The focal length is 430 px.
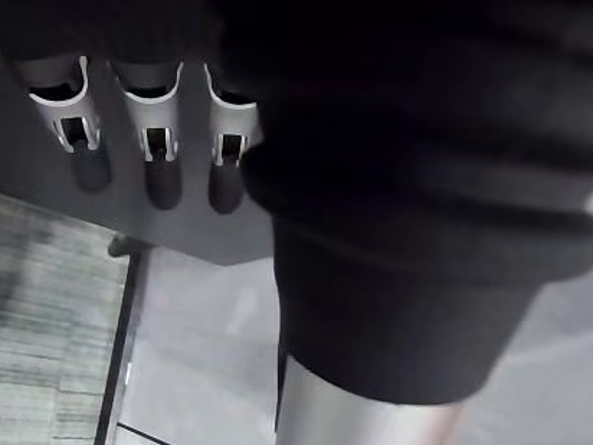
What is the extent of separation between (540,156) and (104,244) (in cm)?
76.2

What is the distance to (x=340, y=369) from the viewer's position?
0.221 feet

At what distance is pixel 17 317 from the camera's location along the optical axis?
1.997 feet

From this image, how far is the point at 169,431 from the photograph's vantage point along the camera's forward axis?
610mm

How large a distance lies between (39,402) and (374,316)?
734 millimetres

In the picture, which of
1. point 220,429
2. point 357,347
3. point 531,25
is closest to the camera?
point 531,25

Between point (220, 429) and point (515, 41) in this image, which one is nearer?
point (515, 41)

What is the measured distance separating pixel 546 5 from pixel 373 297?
0.115 feet

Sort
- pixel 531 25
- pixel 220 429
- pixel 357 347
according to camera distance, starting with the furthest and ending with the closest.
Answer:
pixel 220 429, pixel 357 347, pixel 531 25

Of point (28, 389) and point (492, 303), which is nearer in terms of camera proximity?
point (492, 303)

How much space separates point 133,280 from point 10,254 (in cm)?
19.8

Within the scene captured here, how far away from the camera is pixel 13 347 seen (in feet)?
1.960

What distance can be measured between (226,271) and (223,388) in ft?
0.519

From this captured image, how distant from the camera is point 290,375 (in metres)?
0.075

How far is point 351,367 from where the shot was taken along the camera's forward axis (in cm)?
6.6

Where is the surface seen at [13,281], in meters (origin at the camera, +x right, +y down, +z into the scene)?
(-0.429, 0.088, 0.612)

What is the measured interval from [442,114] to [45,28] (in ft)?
0.183

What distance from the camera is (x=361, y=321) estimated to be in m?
0.062

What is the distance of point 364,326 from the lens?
6.2 cm

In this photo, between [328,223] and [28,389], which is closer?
[328,223]

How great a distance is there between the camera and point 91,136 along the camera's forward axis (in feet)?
0.440

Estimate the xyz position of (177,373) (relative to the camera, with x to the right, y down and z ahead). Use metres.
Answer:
(-0.184, 0.236, 0.644)

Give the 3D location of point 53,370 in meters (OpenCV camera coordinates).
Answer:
(-0.382, 0.233, 0.631)
